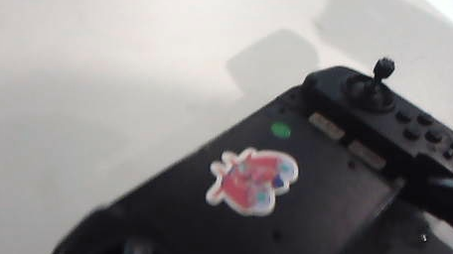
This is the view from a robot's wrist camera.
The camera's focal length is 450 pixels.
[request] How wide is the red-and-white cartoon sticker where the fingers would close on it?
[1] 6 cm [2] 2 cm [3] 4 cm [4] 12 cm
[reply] [3] 4 cm
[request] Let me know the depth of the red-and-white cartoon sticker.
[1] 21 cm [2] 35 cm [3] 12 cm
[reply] [1] 21 cm
